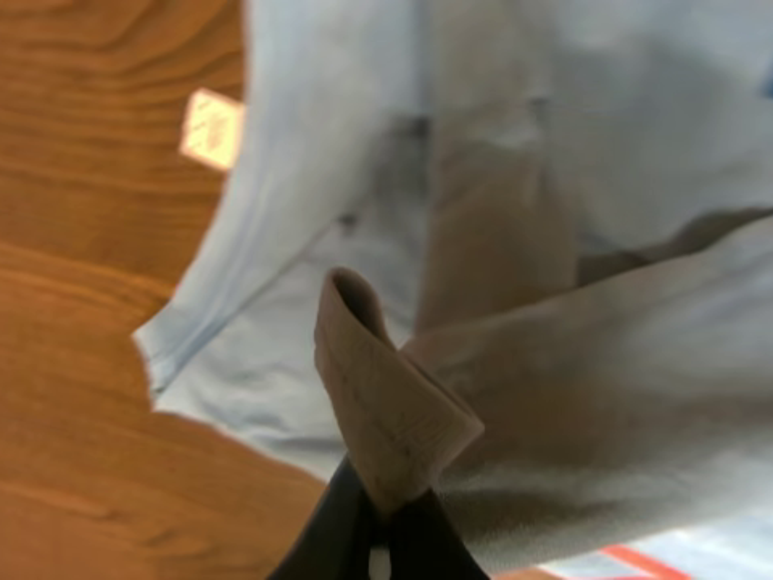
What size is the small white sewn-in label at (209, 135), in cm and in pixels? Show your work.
Physical size ≈ 2.8 cm
Edge pixels: (201, 162), (223, 96)
Size in the image = √((223 - 201)² + (162 - 96)²) = 70 px
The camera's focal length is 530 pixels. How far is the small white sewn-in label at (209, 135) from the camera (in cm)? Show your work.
Depth = focal length × physical size / size in the image = 530 × 2.8 / 70 = 21.2 cm
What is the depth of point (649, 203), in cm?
17.6
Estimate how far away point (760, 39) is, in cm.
15.7
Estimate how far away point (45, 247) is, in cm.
25.5
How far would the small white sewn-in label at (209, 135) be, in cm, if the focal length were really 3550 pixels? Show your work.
Depth = focal length × physical size / size in the image = 3550 × 2.8 / 70 = 142.0 cm
